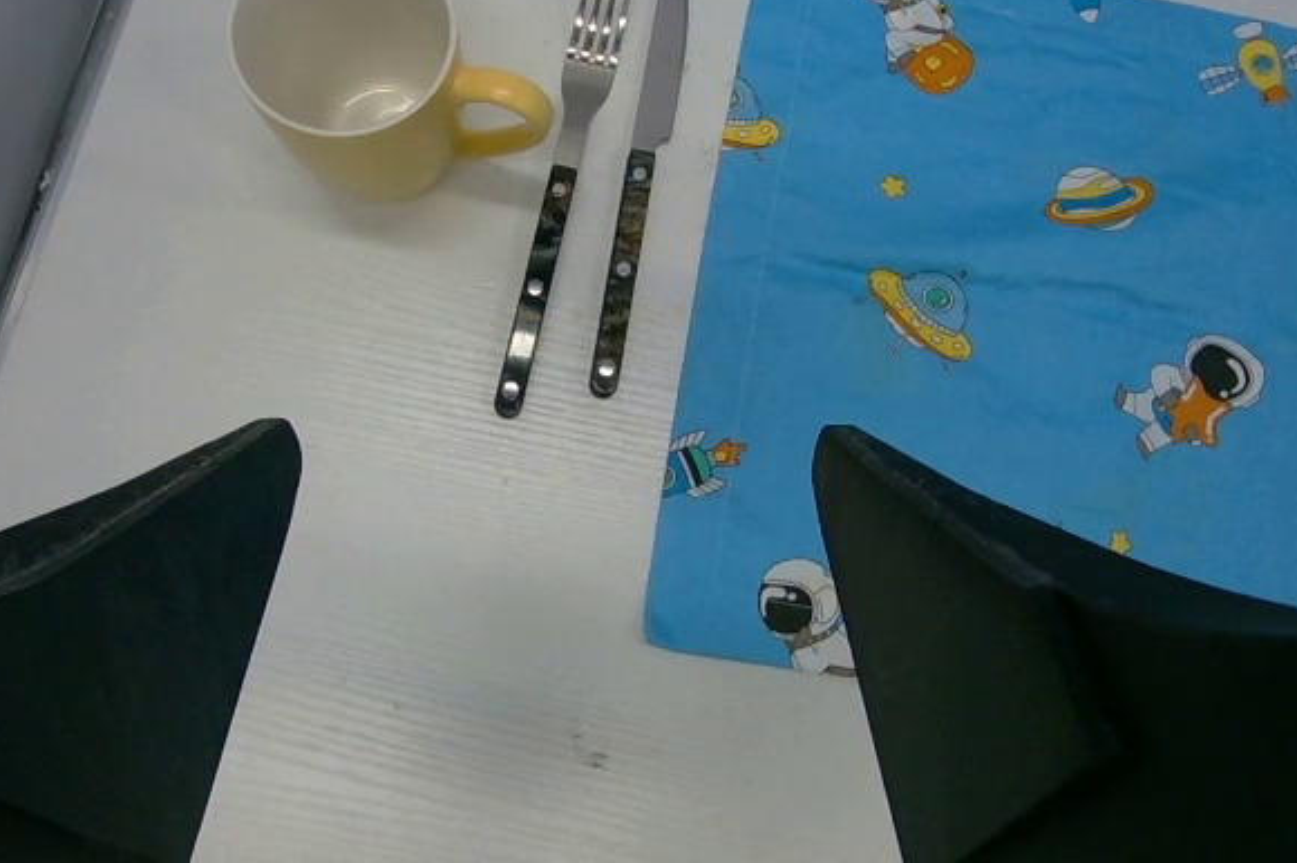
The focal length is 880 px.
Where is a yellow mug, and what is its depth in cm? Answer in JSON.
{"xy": [341, 23], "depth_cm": 35.2}
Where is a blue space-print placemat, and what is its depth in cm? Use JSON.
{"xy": [1007, 231], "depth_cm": 41.3}
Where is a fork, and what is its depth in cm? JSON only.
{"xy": [600, 25], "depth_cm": 42.0}
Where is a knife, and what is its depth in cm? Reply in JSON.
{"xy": [654, 124], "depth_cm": 41.2}
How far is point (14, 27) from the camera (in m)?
0.39
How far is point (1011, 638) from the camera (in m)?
0.08
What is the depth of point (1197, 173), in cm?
42.7
